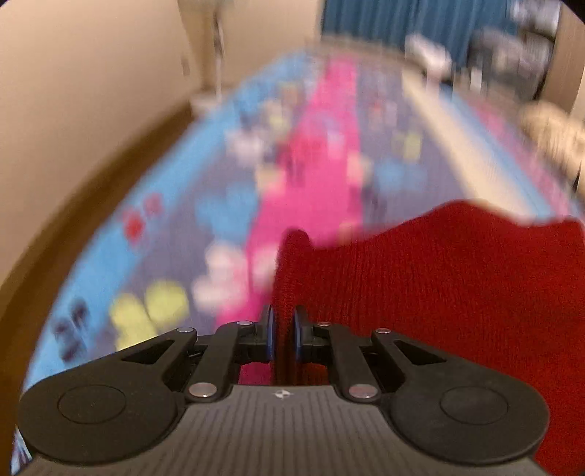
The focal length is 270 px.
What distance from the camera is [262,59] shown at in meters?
1.63

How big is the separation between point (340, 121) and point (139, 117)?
1.26 metres

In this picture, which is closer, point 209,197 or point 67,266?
point 209,197

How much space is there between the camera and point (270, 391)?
6.1cm

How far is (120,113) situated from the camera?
3.518 feet

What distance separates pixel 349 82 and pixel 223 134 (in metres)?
0.58

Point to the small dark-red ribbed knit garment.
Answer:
[439,293]

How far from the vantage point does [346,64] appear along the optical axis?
3.303 feet

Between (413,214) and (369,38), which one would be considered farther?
(369,38)

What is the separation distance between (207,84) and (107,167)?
44.19 inches

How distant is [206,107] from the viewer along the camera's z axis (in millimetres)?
1602

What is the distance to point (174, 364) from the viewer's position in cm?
7.1

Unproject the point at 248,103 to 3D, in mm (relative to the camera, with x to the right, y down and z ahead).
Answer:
(-77, -294, 514)

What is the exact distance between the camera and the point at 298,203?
11.65 inches

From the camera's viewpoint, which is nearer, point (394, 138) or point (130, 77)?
point (394, 138)

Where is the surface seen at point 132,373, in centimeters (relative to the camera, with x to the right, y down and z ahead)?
(-4.2, 3.5, 6.0)

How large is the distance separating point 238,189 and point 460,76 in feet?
7.18

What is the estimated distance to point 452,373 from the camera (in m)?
0.06
